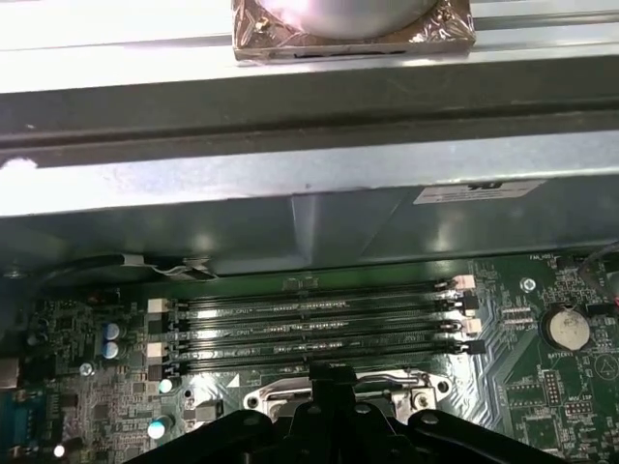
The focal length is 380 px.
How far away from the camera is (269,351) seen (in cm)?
19.4

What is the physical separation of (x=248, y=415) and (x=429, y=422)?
0.052 metres

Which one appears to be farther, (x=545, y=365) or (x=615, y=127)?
(x=545, y=365)

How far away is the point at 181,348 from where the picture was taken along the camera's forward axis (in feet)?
0.617

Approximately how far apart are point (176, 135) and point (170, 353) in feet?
0.498

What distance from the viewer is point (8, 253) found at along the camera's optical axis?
0.128 m

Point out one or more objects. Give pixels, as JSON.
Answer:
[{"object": "case wall", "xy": [290, 209]}]

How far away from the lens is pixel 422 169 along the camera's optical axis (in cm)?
5.6

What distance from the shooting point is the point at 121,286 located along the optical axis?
7.73 inches

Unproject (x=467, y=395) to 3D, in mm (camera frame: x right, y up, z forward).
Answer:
(79, -80, 191)

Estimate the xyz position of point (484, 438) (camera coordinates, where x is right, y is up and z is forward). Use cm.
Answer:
(4.6, -5.3, 10.0)

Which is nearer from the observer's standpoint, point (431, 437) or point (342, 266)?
point (431, 437)

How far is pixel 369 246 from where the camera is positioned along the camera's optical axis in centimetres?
16.0

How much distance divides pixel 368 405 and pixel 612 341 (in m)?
0.159

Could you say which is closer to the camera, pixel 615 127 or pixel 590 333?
pixel 615 127

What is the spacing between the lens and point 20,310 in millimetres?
160

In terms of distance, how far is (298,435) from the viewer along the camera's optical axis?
10.1cm

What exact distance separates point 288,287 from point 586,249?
0.520 ft
